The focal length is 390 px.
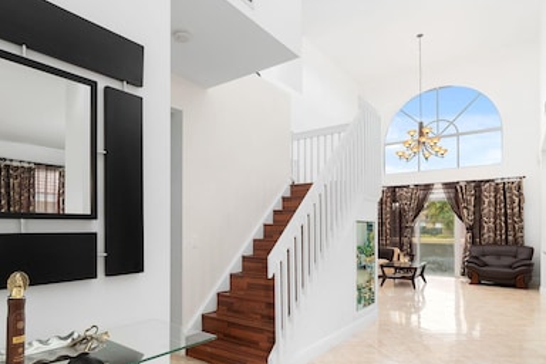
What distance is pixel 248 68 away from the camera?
3.91 meters

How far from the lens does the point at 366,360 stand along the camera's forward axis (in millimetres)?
3764

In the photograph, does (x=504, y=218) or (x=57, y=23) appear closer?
(x=57, y=23)

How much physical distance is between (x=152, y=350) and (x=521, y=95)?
428 inches

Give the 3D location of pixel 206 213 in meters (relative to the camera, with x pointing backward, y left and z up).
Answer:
(-4.41, 0.77, -0.37)

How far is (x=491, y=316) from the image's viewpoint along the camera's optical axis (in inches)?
233

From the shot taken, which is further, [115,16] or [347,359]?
[347,359]

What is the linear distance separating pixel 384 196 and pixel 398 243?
1298mm

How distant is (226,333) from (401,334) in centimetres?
221

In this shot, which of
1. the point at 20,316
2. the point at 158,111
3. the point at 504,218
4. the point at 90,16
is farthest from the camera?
the point at 504,218

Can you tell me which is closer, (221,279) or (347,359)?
(347,359)

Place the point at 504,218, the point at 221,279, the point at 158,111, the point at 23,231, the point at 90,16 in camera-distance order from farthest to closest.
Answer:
the point at 504,218 → the point at 221,279 → the point at 158,111 → the point at 90,16 → the point at 23,231

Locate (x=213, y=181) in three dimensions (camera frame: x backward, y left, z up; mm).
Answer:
(-4584, 713, -3)

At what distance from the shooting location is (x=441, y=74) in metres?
10.9

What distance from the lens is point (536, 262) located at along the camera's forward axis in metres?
9.32

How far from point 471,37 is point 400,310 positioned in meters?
6.55

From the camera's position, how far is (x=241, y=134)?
5125 mm

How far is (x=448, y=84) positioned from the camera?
10.9 meters

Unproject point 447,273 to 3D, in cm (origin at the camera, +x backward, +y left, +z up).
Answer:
(-1070, -439, -242)

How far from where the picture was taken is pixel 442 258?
1083 centimetres

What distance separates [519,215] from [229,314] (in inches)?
322

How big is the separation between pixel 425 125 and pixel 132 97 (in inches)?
403

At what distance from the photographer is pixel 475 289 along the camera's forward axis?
864 cm
